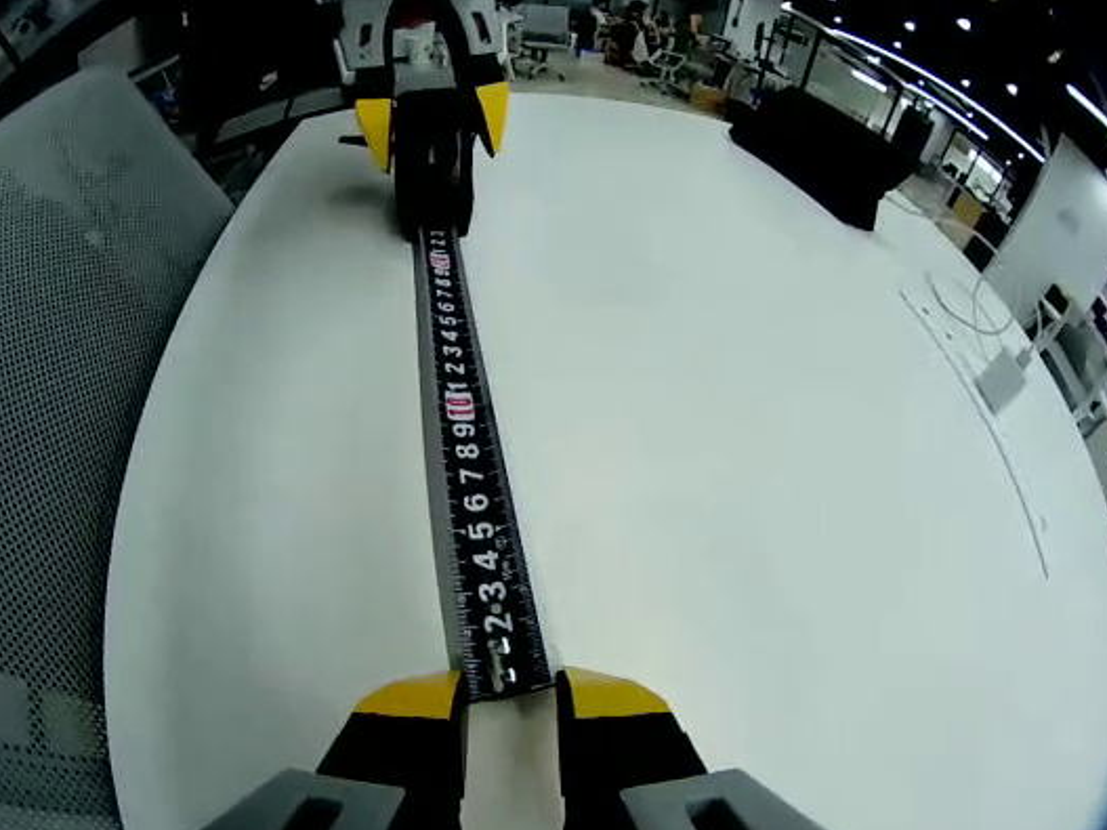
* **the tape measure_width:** 2.6 cm
